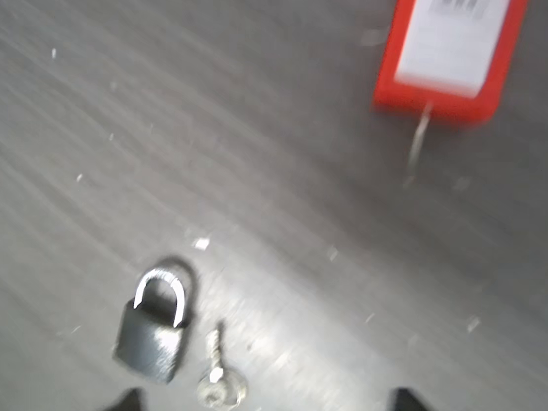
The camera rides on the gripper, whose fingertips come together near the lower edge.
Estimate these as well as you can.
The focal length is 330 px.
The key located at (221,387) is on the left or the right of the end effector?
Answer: left
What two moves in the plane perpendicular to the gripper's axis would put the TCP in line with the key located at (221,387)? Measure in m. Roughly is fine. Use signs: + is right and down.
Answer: (-0.02, 0.06)
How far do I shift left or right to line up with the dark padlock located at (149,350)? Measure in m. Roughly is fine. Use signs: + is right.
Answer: -0.06
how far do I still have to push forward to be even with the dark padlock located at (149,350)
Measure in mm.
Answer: 54
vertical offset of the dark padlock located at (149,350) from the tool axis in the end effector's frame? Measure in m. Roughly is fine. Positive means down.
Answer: 0.04
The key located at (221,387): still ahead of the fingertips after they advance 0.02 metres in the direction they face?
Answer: Yes.
